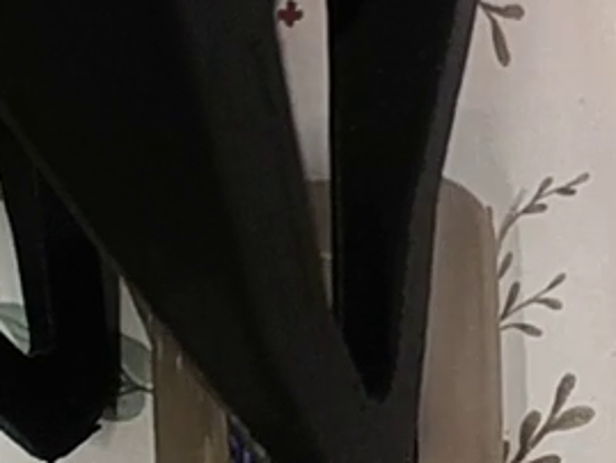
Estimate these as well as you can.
For this image, determine the depth of the spot at (x=603, y=44). Use m. Return JSON. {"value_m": 0.123}
Please tell me the depth of the spot at (x=420, y=145) as seen from the camera. Use m. Return JSON. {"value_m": 0.081}
Does the spot at (x=88, y=289) lie beyond 0.2m of the camera? Return JSON. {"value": false}
Please tell me the depth of the spot at (x=486, y=317) as seen from the camera. Use m. Return JSON. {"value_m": 0.112}
What is the direct line distance between the spot at (x=603, y=44) and the spot at (x=5, y=44) in m? Return JSON. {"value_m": 0.107}
Which is the far one, the spot at (x=447, y=450) or the spot at (x=5, y=44)? Return JSON. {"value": "spot at (x=447, y=450)"}
Now find how far the spot at (x=420, y=145) is from the spot at (x=447, y=450). Use m. Return JSON. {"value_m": 0.045}
What distance separates the spot at (x=482, y=377) from the camera in m? Return JSON. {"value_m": 0.109}
